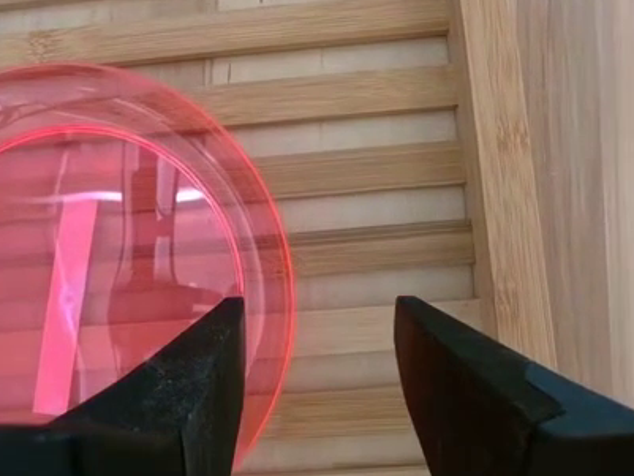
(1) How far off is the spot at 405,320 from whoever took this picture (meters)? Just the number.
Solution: 0.100
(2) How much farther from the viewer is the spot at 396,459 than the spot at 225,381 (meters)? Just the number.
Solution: 0.092
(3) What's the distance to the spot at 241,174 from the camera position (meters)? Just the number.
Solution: 0.177
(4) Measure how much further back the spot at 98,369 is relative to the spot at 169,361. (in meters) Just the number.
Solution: 0.099
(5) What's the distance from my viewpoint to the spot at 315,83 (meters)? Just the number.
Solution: 0.179
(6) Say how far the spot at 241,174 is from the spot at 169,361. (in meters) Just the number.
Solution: 0.111
